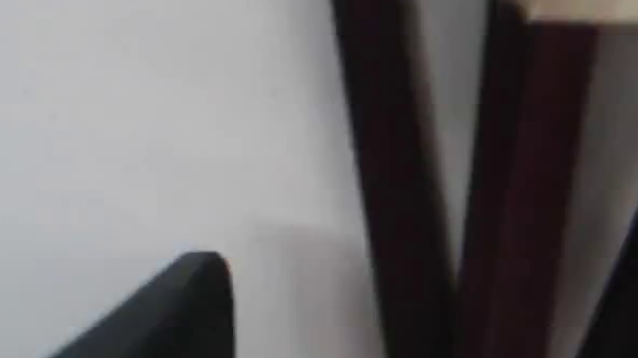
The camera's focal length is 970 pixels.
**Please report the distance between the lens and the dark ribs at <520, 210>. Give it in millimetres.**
~108 mm

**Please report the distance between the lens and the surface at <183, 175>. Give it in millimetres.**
~144 mm

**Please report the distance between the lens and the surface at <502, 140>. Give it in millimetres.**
~107 mm

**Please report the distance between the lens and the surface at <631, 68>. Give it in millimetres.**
~122 mm

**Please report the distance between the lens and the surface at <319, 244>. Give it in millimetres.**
~146 mm

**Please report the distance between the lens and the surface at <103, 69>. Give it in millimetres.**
~137 mm

